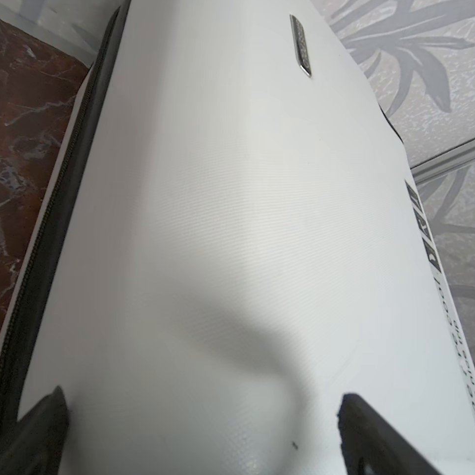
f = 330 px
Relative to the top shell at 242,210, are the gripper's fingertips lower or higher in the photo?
In the photo, the gripper's fingertips appear lower than the top shell at 242,210.
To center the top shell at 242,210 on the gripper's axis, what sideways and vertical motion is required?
Go 0.6in right and 1.5in up.
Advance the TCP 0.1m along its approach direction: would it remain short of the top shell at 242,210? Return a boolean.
False
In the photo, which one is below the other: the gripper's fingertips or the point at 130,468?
In the photo, the point at 130,468 is below the gripper's fingertips.
